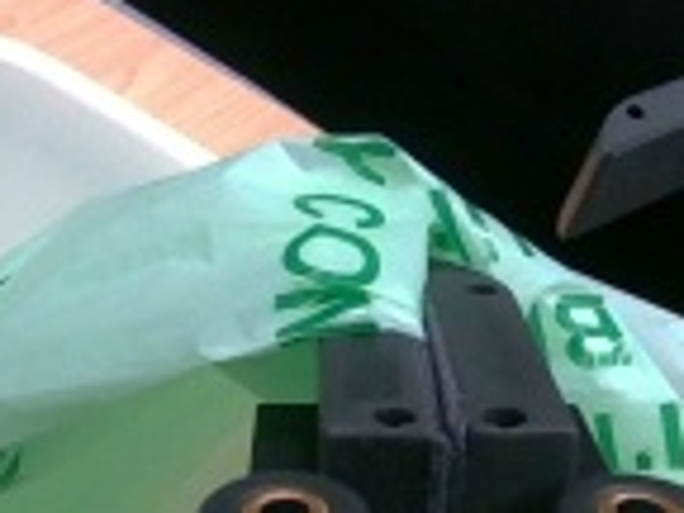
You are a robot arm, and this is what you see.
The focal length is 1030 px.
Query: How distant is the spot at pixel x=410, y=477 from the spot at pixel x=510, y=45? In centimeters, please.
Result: 122.7 centimeters
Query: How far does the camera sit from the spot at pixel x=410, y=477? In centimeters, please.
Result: 7.8 centimeters
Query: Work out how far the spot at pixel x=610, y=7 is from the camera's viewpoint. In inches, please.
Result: 47.1 inches
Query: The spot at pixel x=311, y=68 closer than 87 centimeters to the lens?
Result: Nope
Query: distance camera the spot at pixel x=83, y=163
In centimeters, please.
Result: 19.1 centimeters
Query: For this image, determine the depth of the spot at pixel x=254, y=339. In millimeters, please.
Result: 99 millimeters
